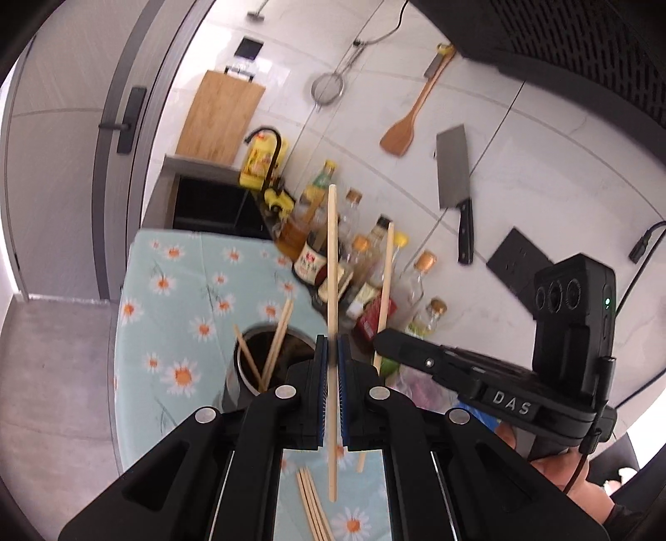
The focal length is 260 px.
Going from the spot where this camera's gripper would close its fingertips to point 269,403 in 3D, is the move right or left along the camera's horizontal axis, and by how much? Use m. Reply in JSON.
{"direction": "left", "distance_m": 0.020}

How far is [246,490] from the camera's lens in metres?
0.040

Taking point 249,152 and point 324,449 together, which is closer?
point 324,449

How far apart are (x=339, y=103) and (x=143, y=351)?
943 mm

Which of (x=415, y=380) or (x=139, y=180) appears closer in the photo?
(x=415, y=380)

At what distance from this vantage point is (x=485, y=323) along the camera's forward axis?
15.88 inches

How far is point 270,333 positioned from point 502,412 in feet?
0.795

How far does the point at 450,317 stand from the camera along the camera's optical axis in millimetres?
462

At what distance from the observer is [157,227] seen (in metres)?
0.535

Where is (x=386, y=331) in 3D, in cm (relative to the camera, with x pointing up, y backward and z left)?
(-3.5, -16.4, -3.4)

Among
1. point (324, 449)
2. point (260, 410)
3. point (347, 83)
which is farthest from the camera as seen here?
point (347, 83)

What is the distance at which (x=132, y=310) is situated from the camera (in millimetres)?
344

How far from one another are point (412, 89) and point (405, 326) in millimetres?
611

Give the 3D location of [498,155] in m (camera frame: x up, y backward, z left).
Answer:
(0.234, -0.377, -0.313)

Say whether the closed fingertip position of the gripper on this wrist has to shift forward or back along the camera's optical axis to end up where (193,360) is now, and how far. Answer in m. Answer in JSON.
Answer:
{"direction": "forward", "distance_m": 0.219}

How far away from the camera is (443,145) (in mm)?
465

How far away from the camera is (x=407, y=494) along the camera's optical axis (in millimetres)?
40

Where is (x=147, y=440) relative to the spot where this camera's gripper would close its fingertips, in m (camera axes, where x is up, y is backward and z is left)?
(-0.174, -0.084, 0.242)

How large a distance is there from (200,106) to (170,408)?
0.965m

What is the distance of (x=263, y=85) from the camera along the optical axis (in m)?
0.766

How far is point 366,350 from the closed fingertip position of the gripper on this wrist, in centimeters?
44.7

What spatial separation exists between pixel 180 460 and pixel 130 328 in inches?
15.79

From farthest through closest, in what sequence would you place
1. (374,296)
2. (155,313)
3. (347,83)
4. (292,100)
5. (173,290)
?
(292,100) → (347,83) → (374,296) → (173,290) → (155,313)

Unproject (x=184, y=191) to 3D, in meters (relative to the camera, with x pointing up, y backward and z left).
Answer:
(0.340, -0.839, 0.588)

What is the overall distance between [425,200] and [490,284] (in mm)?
230

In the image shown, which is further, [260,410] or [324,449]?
[324,449]

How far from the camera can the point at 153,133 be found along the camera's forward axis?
698 millimetres
